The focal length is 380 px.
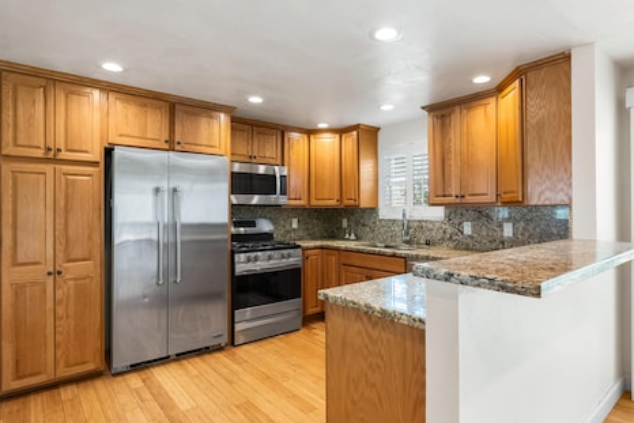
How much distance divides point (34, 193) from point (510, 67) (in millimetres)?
3525

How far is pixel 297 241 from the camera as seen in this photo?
4.88 m

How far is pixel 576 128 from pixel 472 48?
0.83 meters

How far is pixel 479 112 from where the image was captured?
10.6ft

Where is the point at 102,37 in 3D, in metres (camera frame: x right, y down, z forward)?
(-1.25, -1.02, 2.25)

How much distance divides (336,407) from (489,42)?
87.7 inches

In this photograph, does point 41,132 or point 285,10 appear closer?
point 285,10

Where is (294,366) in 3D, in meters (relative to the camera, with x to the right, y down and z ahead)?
(-0.18, 1.31, 3.15)

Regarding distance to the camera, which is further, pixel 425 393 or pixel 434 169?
pixel 434 169

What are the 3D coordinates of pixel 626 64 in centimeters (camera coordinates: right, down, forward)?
(218, -103, 258)

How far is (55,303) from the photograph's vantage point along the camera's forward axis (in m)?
2.83

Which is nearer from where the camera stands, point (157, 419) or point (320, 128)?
point (157, 419)

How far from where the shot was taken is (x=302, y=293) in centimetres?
422

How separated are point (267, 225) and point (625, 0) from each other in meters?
3.62

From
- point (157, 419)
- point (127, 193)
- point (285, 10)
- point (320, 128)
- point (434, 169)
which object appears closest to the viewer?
point (285, 10)

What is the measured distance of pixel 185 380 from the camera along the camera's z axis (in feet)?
9.62

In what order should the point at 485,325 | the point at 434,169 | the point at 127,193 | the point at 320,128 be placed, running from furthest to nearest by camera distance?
1. the point at 320,128
2. the point at 434,169
3. the point at 127,193
4. the point at 485,325

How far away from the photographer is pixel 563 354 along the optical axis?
186 cm

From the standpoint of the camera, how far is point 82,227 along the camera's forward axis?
9.67 ft

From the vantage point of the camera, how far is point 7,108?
2673 millimetres

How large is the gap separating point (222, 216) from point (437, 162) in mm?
2115

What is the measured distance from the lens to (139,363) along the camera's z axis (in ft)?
10.3

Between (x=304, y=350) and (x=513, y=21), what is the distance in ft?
9.93
